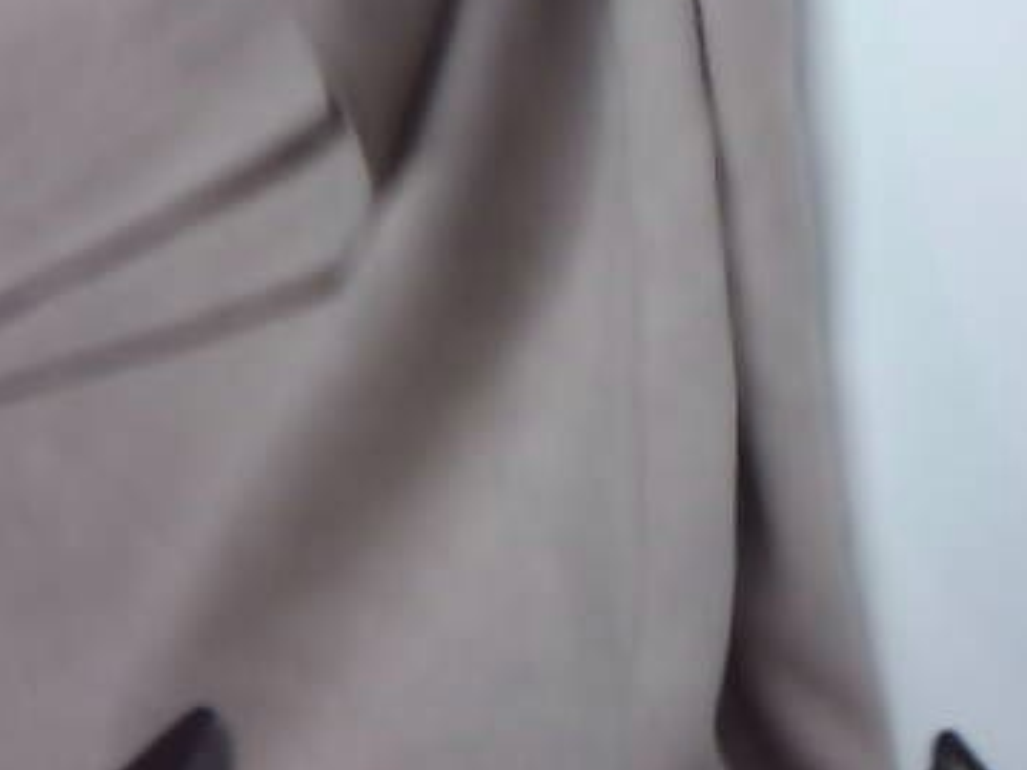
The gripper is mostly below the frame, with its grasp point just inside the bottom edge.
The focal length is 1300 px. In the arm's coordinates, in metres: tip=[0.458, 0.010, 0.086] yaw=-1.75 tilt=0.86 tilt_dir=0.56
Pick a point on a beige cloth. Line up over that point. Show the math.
Beige cloth: pixel (350, 390)
Where the gripper would land: (892, 634)
Offset right in the picture ≈ -0.080 m
Offset up in the picture ≈ 0.020 m
Picture right, in the arm's axes = (cos(yaw), sin(yaw)) = (cos(-1.75), sin(-1.75)) = (-0.178, -0.984)
Picture up, in the arm's axes = (-sin(yaw), cos(yaw)) = (0.984, -0.178)
Move = offset right × picture right + offset up × picture up = -0.080 × (-0.178, -0.984) + 0.020 × (0.984, -0.178) = (0.034, 0.075) m
Goal = tip + move = (0.458, 0.010) + (0.034, 0.075) = (0.492, 0.085) m
Distance to move = √(0.034² + 0.075²) = 0.082 m
Lined up already (within 0.02 m)? 0.082 ≥ 0.02, so no
